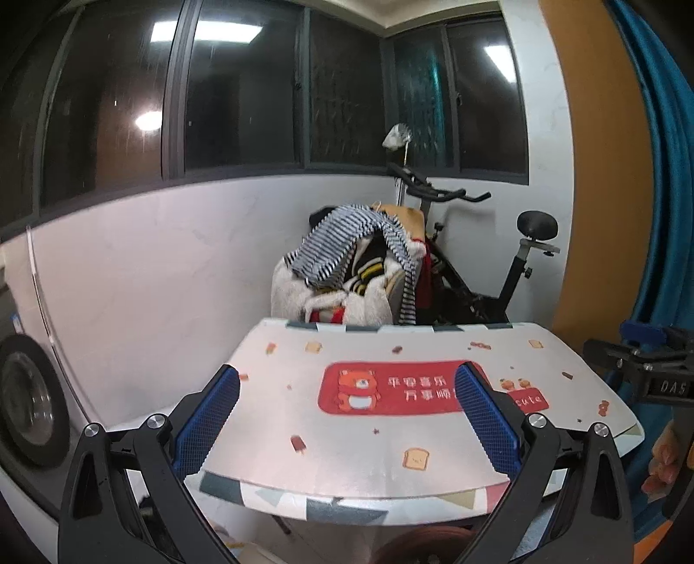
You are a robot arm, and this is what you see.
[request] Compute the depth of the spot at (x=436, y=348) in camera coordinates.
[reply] About 67 centimeters.
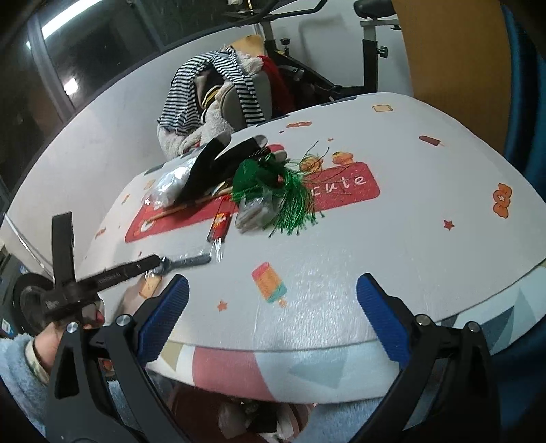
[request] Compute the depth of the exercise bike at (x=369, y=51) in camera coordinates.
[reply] About 58 centimeters.
